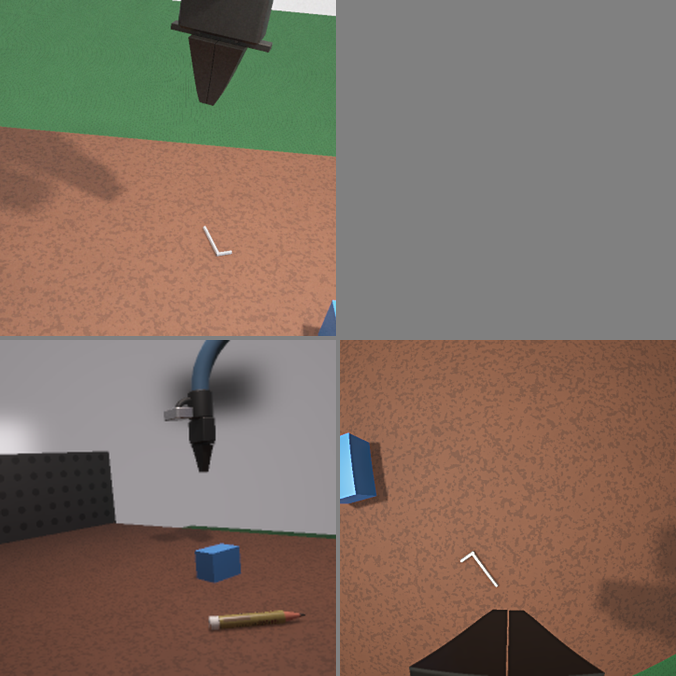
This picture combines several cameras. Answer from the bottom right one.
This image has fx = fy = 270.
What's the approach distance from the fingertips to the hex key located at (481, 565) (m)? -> Approx. 0.18 metres
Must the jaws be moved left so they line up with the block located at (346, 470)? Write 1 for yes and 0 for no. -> 1
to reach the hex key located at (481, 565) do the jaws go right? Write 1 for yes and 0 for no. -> 0
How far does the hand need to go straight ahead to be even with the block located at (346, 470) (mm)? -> Approx. 133 millimetres
